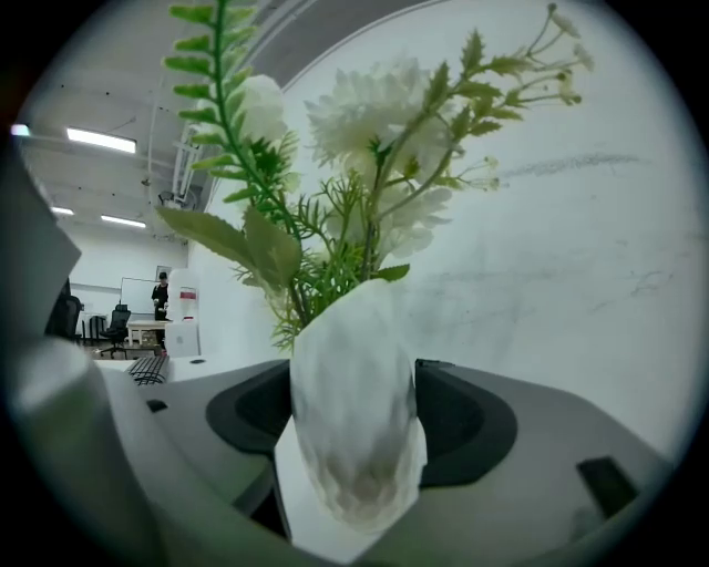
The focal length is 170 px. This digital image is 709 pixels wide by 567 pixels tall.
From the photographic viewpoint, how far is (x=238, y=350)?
0.439 metres

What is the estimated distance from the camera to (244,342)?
1.373ft

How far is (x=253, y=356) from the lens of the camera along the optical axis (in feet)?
1.232

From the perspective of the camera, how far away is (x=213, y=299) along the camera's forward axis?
0.733m

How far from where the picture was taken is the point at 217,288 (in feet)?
2.269

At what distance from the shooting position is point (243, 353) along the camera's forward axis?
415mm
